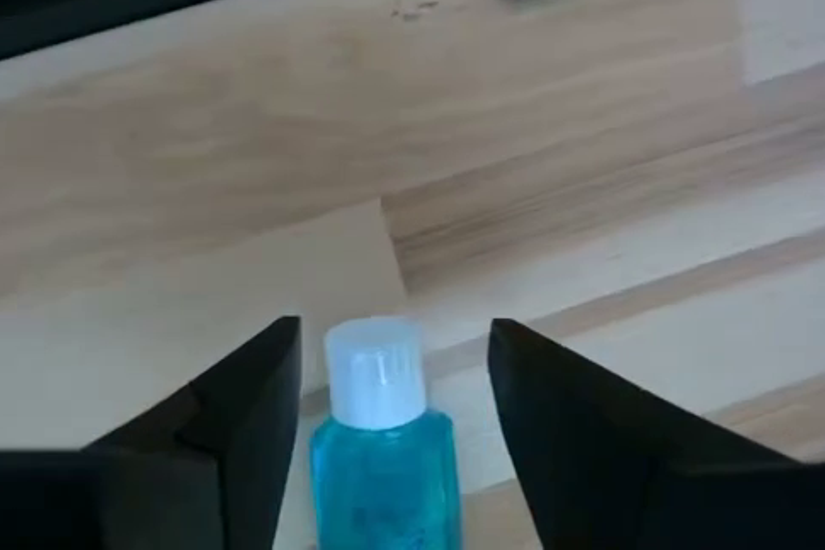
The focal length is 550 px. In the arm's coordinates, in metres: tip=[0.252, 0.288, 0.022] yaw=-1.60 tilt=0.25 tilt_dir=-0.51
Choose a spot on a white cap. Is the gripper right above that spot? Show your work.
White cap: pixel (371, 344)
Going straight down, the gripper lands at: (378, 311)
Offset right in the image ≈ -0.004 m
Offset up in the image ≈ -0.005 m
Image right, in the arm's axes = (cos(yaw), sin(yaw)) = (cos(-1.60), sin(-1.60)) = (-0.029, -1.000)
Image up, in the arm's axes = (-sin(yaw), cos(yaw)) = (1.000, -0.029)
Move = offset right × image right + offset up × image up = -0.004 × (-0.029, -1.000) + (-0.005) × (1.000, -0.029) = (-0.005, 0.004) m
New position = tip + move = (0.252, 0.288) + (-0.005, 0.004) = (0.247, 0.292) m
Length of the move = √((-0.005)² + 0.004²) = 0.006 m
Lined up (within 0.02 m)? 0.006 < 0.02, so yes
